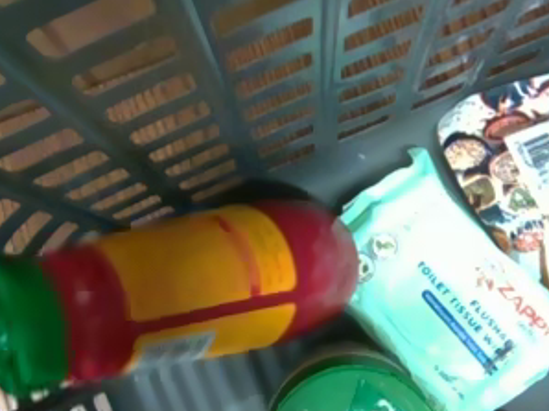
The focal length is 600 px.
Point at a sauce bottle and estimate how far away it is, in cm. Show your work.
Location: (177, 288)
Opposite edges: (102, 236), (128, 366)
Apparent size = √((128 − 102)² + (366 − 236)²) = 133 px
True size ≈ 4.2 cm
Distance from the camera = focal length × true size ÷ apparent size = 600 × 4.2 ÷ 133 = 18.9 cm
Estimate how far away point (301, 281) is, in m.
0.221
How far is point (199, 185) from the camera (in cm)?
26.2
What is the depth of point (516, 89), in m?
0.266
